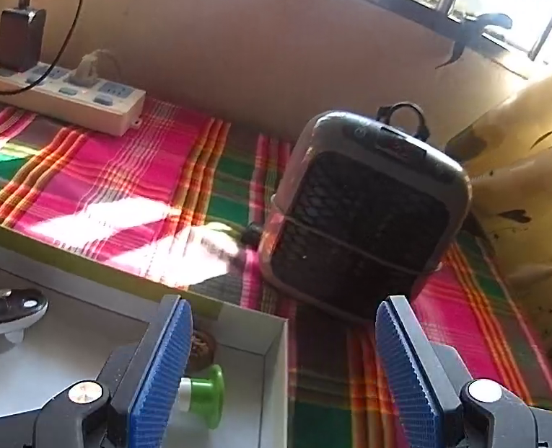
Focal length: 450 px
The depth of pixel (x=224, y=431) is 212 millimetres.
The spool at (x=203, y=395) lies at roughly 200 millimetres from the camera.
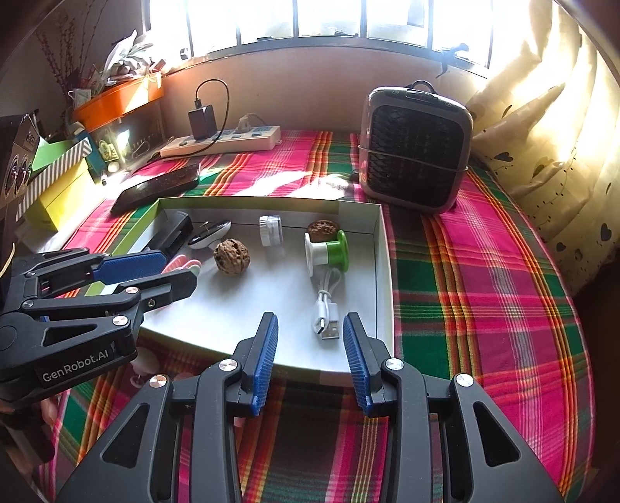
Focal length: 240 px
The depth of pixel (x=230, y=177) is 312 millimetres.
Pixel (x=154, y=104) lies at roughly 428 millimetres from the camera.
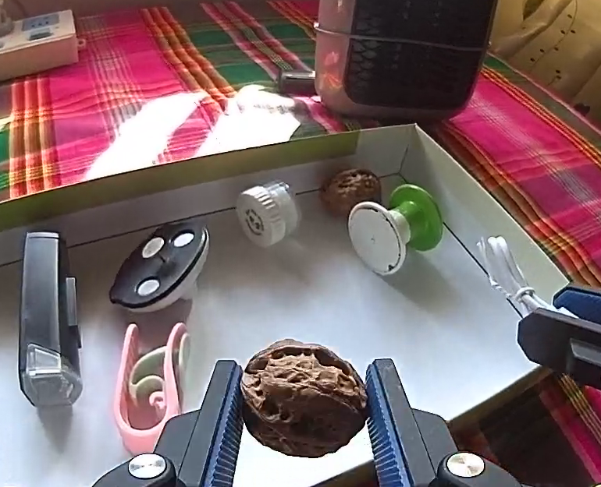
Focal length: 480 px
The depth of the clip at (x=151, y=381) is 154 millimetres.
The spool at (x=392, y=229) lies at roughly 202 millimetres from the camera.
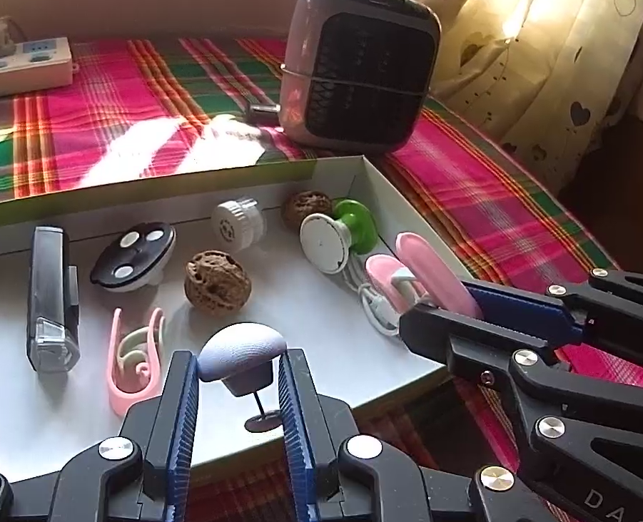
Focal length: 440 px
The depth of the pink clip at (x=133, y=363) is 165 millimetres.
Pixel (x=104, y=478) lies at roughly 64 millimetres from the camera.
